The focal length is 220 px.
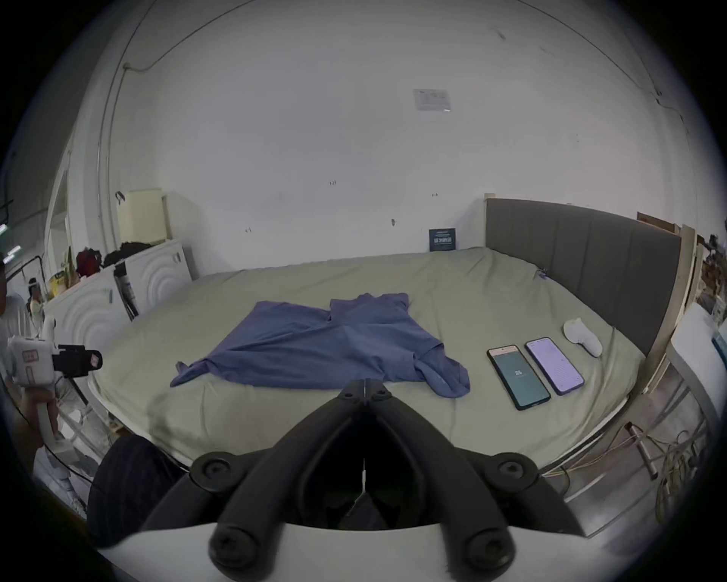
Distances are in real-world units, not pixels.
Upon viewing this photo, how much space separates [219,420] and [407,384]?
37.3 centimetres

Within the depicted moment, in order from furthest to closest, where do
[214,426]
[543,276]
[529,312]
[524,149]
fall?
[524,149], [543,276], [529,312], [214,426]

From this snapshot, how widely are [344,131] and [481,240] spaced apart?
1.11m

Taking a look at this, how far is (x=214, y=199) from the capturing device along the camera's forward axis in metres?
1.25

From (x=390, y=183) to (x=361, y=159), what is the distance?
23.4 cm

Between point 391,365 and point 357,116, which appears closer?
point 391,365

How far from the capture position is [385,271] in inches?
37.22

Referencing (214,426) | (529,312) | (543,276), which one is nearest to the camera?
(214,426)

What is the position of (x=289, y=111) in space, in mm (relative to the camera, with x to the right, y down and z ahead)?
(-472, -1153, 1005)

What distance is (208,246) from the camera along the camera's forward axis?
54.91 inches

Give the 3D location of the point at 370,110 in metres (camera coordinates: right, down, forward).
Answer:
(0.039, -1.091, 0.998)

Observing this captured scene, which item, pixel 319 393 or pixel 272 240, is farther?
pixel 272 240

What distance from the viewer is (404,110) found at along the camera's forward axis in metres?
0.98

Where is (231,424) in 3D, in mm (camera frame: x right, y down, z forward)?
(-244, 246, 297)

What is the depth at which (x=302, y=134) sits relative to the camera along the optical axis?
1.07 metres

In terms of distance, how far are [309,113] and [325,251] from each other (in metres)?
0.93

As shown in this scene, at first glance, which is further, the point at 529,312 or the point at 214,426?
the point at 529,312

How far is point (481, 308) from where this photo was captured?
562mm

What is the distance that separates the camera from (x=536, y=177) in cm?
104.5

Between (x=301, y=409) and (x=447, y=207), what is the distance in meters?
1.30

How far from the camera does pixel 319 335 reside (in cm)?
51.8

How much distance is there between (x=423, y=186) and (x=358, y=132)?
518mm

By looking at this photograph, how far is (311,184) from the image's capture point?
1206 mm
